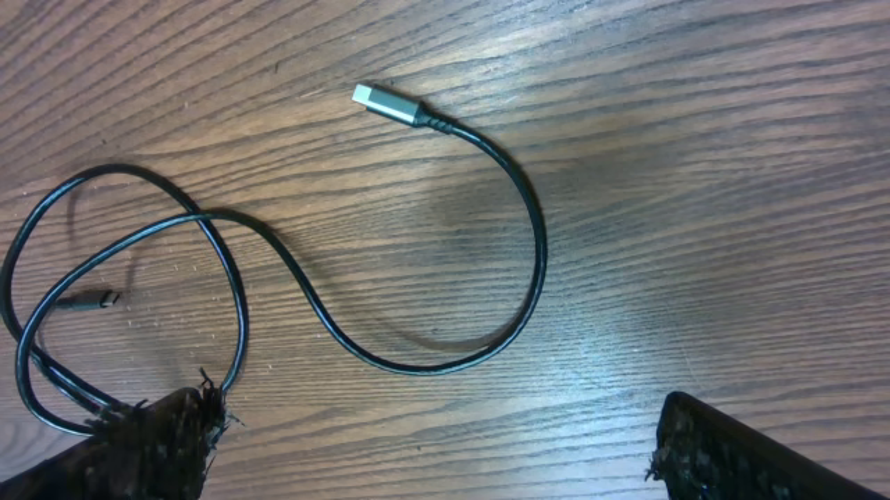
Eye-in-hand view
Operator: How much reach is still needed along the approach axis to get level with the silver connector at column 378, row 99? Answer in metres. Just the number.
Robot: 0.12
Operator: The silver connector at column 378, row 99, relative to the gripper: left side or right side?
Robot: left
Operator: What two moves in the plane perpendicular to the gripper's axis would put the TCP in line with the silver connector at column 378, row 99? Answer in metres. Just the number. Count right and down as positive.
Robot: [-0.03, -0.05]
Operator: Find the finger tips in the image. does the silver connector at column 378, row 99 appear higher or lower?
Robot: higher
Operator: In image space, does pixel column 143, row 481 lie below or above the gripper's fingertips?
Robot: below
